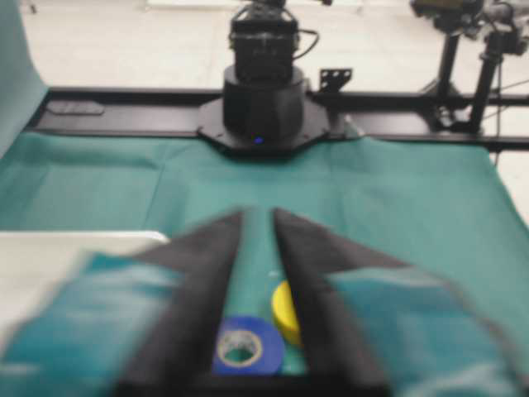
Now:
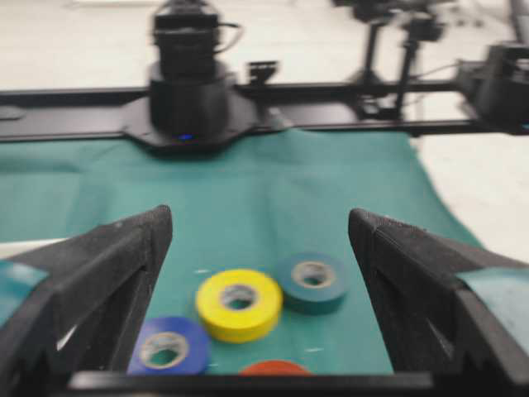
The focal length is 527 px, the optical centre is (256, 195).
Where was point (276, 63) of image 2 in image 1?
[350, 71]
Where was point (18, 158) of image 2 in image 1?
[99, 152]
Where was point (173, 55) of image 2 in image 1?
[249, 59]
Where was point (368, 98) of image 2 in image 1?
[443, 109]
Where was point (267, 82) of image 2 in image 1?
[341, 89]
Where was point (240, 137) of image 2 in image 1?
[313, 143]
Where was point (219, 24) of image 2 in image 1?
[298, 30]
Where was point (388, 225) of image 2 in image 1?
on the gripper
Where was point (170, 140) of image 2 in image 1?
[243, 142]
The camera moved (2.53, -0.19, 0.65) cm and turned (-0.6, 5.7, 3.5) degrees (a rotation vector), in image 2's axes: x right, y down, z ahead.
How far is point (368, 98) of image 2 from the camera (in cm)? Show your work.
In image 1: (443, 109)
Lens distortion: small
With the camera's turn undone = (443, 109) rotated by (0.6, -5.7, -3.5) degrees = (381, 97)
Disparity in x = 381 - 368 = 13 px
Pixels from centre = 381 - 256 = 125 px
Depth = (focal length × move right - pixels from centre × move ahead) / disparity = (527 × 2.53 - 125 × 0.65) / 13 = (1333.31 - 81.25) / 13 = 1252.06 / 13 = 96.3 cm
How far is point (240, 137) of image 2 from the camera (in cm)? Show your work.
In image 1: (313, 143)
Lens distortion: small
With the camera's turn undone = (313, 143) rotated by (0.6, -5.7, -3.5) degrees = (257, 136)
Disparity in x = 257 - 240 = 17 px
Pixels from centre = 257 - 256 = 1 px
Depth = (focal length × move right - pixels from centre × move ahead) / disparity = (527 × 2.53 - 1 × 0.65) / 17 = (1333.31 - 0.65) / 17 = 1332.66 / 17 = 78.4 cm
